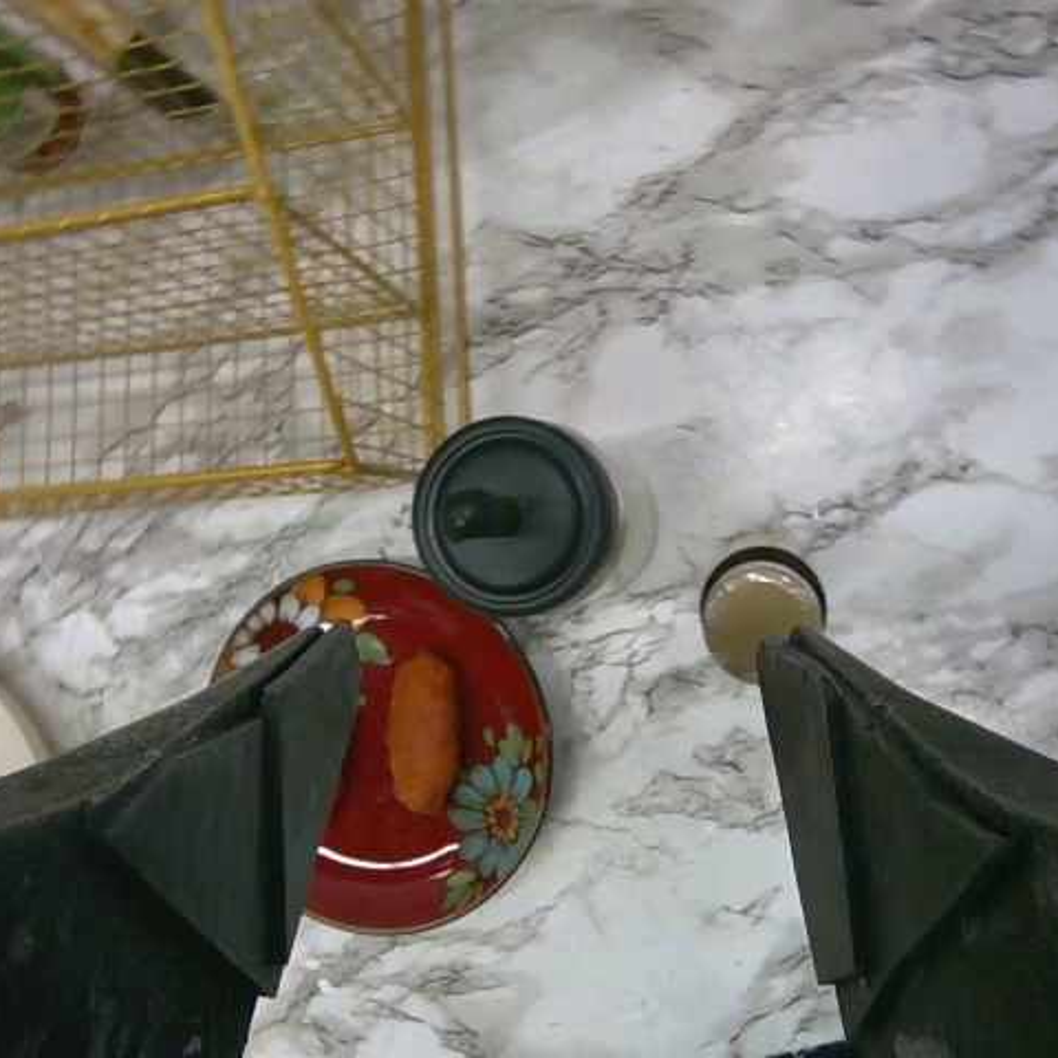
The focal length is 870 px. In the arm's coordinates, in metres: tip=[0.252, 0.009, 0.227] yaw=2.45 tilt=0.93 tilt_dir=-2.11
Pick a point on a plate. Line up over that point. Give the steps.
Plate: at (395, 869)
Going straight down, the gripper lands at: (688, 603)
Offset right in the image ≈ -0.127 m
Offset up in the image ≈ -0.114 m
Image right, in the arm's axes = (cos(yaw), sin(yaw)) = (cos(2.45), sin(2.45)) = (-0.770, 0.638)
Image up, in the arm's axes = (-sin(yaw), cos(yaw)) = (-0.638, -0.770)
Move = offset right × image right + offset up × image up = -0.127 × (-0.770, 0.638) + (-0.114) × (-0.638, -0.770) = (0.171, 0.007) m
Target = tip + move = (0.252, 0.009) + (0.171, 0.007) = (0.423, 0.016) m
Distance to move = √(0.171² + 0.007²) = 0.171 m
Lined up before the move (within 0.02 m)? 0.171 ≥ 0.02, so no
